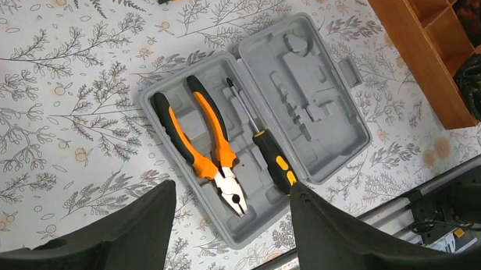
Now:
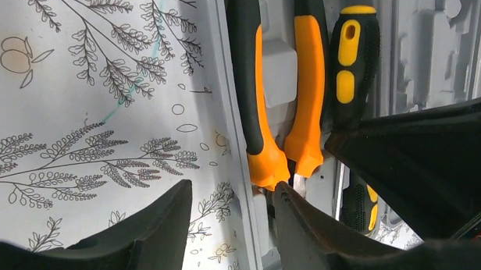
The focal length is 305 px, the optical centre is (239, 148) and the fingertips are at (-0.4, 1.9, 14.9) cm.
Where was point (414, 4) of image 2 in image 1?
[272, 54]
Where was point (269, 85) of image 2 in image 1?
[188, 129]
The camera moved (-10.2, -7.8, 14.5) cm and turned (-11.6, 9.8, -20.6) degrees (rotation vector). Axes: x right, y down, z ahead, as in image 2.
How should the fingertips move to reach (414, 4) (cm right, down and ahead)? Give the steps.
Same point in image 1: (272, 54)
Lens distortion: small
Corrected for the turn = (272, 54) rotated by (11.6, -9.8, 20.6) degrees = (266, -6)
Disparity in x = 266 - 414 = -148 px
Pixels from centre = 266 - 239 = 27 px
Depth = (focal length × move right - pixels from centre × move ahead) / disparity = (305 × (-10.2) - 27 × 14.5) / (-148) = (-3111 - 391.5) / (-148) = -3502.5 / (-148) = 23.7 cm
Right of the camera ≈ 13.9 cm
Down from the camera ≈ -11.3 cm
From the fingertips = (right, down, depth) - fingertips = (13.9, -11.3, 23.7) - (-0.4, 1.9, 14.9) = (14.3, -13.2, 8.8) cm
Is that point where the fingertips would close? no
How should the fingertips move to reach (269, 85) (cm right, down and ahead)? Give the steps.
Same point in image 1: (188, 129)
Lens distortion: small
Corrected for the turn = (188, 129) rotated by (11.6, -9.8, 20.6) degrees = (153, 36)
Disparity in x = 153 - 269 = -116 px
Pixels from centre = 153 - 239 = -86 px
Depth = (focal length × move right - pixels from centre × move ahead) / disparity = (305 × (-10.2) - (-86) × 14.5) / (-116) = (-3111 - (-1247)) / (-116) = -1864 / (-116) = 16.1 cm
Right of the camera = (x - centre x) × depth / focal length = (269 - 239) × 16.1 / 305 = 1.6 cm
Down from the camera = (y - centre y) × depth / focal length = (85 - 148) × 16.1 / 305 = -3.3 cm
From the fingertips = (right, down, depth) - fingertips = (1.6, -3.3, 16.1) - (-0.4, 1.9, 14.9) = (2.0, -5.2, 1.2) cm
Is that point where the fingertips would close? no
